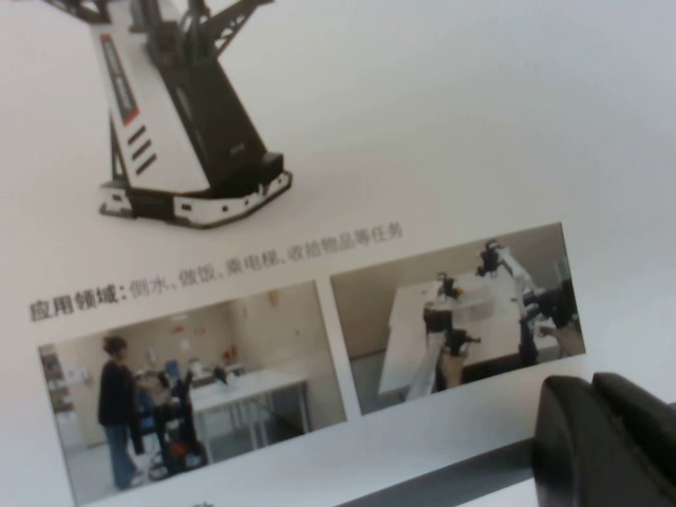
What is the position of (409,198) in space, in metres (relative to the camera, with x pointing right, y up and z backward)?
(0.014, 0.012, -0.124)

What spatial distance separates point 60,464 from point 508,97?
4.23 inches

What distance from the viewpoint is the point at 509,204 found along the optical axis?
128mm

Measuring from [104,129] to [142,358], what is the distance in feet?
0.133

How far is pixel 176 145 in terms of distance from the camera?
0.115 metres

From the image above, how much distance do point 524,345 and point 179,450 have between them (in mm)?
69

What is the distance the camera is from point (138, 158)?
11.3 centimetres

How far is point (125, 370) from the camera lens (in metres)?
0.111

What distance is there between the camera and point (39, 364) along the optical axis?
108 mm

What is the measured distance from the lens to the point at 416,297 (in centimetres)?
12.3

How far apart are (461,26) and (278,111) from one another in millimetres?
41

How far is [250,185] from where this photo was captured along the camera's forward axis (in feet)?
0.384

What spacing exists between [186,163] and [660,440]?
0.087 metres

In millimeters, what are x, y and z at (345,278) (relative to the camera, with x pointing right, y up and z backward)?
(2, -3, -120)

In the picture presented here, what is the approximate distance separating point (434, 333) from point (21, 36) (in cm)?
9.1

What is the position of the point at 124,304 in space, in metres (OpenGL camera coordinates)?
(-0.037, -0.007, -0.111)

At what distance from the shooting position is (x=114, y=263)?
0.365ft

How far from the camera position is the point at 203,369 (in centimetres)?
11.4
